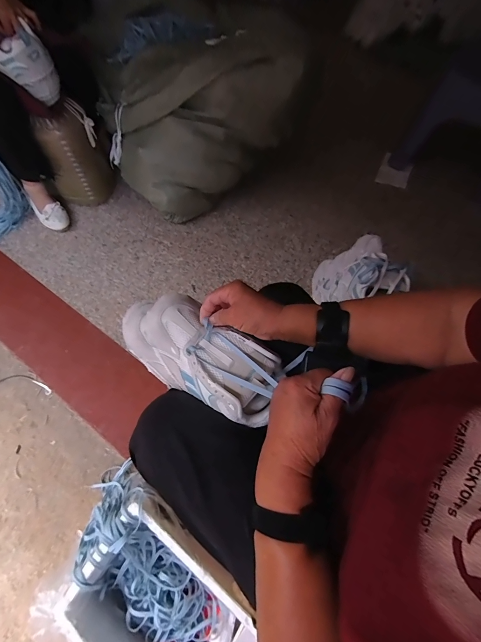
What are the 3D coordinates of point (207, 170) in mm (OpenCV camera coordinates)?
(-114, -488, 1011)

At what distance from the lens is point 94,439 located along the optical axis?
2.688 feet

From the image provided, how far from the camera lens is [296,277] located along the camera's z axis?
102.4 centimetres

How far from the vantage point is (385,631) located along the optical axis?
190 mm

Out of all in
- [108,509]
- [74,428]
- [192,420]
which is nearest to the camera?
[192,420]

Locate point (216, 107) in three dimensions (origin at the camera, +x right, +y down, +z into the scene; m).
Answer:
(-0.071, -0.596, 0.871)

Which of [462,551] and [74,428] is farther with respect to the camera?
[74,428]

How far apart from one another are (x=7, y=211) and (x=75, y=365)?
670mm

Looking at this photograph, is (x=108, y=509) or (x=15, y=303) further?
(x=15, y=303)

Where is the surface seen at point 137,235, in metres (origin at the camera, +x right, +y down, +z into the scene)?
(-0.381, -0.309, 1.111)

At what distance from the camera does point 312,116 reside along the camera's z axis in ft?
4.079

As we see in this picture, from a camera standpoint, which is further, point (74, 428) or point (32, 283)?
point (32, 283)

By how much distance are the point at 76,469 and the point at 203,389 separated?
2.023 ft

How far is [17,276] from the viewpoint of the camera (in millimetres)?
1027

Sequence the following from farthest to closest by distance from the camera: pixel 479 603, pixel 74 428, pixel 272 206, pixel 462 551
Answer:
1. pixel 272 206
2. pixel 74 428
3. pixel 462 551
4. pixel 479 603

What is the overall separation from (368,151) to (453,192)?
33.8 cm

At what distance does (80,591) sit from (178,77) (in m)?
1.237

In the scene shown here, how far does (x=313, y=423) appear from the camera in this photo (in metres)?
0.285

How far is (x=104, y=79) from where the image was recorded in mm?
1015

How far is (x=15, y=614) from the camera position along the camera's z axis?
70.1 cm

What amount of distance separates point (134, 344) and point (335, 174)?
1.097m

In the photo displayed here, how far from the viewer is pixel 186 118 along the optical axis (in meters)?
0.940

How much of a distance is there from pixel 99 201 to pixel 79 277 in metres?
0.344
